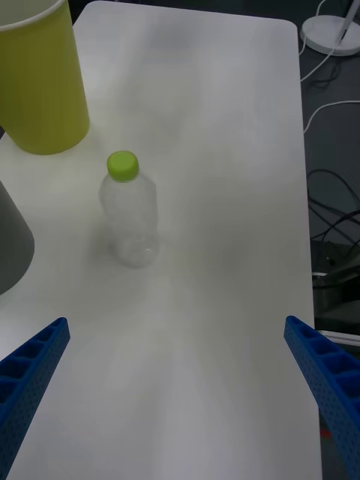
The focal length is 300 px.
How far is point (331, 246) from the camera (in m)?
1.050
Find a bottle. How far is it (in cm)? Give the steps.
Pixel: (130, 211)
Opposite edges: (103, 210), (157, 207)
Apparent size = √((157 − 103)² + (210 − 207)²) = 54 px
Real size ≈ 6.3 cm
Depth = focal length × real size ÷ apparent size = 300 × 6.3 ÷ 54 = 35.0 cm
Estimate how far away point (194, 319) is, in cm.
42.0
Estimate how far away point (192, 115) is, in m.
0.626
